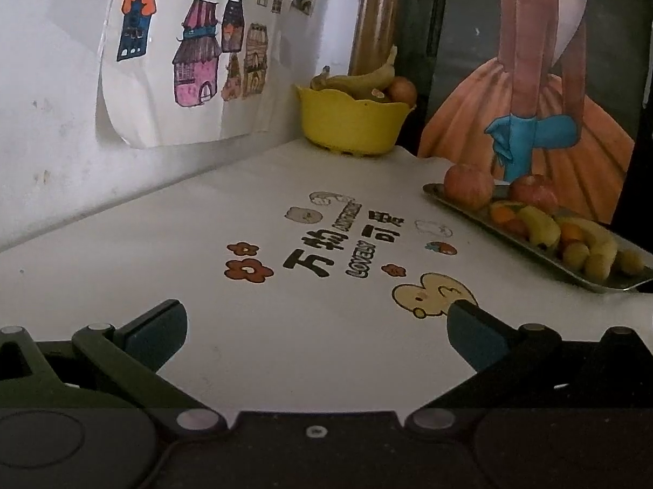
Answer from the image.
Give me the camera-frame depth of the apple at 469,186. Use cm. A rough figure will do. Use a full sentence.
In camera coordinates, the apple at 469,186 has a depth of 45 centimeters.
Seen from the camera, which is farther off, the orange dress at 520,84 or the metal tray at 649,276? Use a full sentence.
Of the pair the orange dress at 520,84 and the metal tray at 649,276, the one farther out is the orange dress.
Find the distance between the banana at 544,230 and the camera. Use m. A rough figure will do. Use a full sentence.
The range from the camera to the banana at 544,230 is 0.36 meters.
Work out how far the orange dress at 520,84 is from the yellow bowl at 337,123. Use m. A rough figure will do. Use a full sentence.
A straight line from the orange dress at 520,84 to the yellow bowl at 337,123 would be 0.58 meters long.
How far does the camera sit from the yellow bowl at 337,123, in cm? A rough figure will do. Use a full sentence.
The distance between the lens and the yellow bowl at 337,123 is 64 centimeters.
